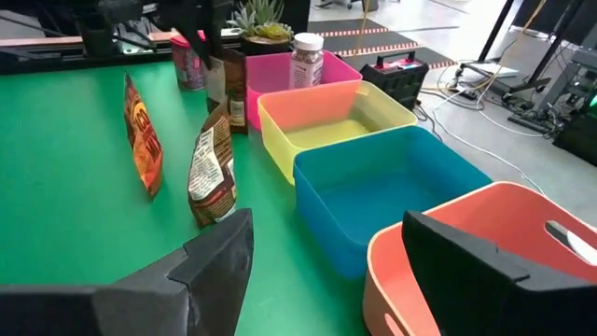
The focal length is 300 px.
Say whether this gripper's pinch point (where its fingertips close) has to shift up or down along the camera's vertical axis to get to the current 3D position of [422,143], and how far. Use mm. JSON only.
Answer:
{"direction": "up", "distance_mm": 51}

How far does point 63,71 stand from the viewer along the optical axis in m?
0.523

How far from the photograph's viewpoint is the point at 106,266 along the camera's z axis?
0.272m

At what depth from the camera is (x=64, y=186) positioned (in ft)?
1.105

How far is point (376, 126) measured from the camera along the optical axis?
45.9cm

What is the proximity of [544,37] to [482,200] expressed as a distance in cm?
353.9

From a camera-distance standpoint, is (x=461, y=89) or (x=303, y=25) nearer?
(x=303, y=25)

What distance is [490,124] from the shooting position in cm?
225.7

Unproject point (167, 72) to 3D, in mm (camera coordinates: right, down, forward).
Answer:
(-254, -181, 564)

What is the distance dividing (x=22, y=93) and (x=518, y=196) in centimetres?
67.6

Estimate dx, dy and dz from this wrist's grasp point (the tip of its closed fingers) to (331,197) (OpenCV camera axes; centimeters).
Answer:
(2.4, 1.5, 25.6)

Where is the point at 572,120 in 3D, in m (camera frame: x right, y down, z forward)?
(1.842, -0.330, 2.050)

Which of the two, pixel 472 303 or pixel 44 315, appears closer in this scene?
pixel 44 315

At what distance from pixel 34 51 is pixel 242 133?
1.368ft

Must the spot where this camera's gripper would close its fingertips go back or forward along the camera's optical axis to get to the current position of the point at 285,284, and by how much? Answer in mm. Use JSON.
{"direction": "forward", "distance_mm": 167}

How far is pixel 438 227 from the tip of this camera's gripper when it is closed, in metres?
0.036

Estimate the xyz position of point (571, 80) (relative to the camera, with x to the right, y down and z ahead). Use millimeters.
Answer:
(2019, -665, 2256)

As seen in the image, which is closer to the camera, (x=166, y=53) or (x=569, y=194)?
(x=166, y=53)

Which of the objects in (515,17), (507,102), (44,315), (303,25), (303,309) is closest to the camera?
(44,315)

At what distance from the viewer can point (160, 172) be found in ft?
1.112

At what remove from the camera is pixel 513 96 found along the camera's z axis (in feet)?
8.376

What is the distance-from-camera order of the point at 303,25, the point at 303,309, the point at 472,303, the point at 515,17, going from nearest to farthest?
1. the point at 472,303
2. the point at 303,309
3. the point at 303,25
4. the point at 515,17

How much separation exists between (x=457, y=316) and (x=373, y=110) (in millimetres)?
412

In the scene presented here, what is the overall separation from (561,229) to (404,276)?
14.8 centimetres

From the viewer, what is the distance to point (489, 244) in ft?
0.251

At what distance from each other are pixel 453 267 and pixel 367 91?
0.419m

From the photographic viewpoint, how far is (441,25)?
13.113ft
